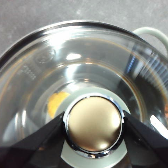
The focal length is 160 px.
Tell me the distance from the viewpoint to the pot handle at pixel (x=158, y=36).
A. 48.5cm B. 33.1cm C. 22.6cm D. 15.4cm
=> C
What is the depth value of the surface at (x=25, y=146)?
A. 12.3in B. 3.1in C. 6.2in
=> B
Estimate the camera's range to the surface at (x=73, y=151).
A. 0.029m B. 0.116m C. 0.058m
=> B
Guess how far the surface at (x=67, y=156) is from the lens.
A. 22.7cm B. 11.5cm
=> B
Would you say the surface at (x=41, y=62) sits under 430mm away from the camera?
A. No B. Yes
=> B
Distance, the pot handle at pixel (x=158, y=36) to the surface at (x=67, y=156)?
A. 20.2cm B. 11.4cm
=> A
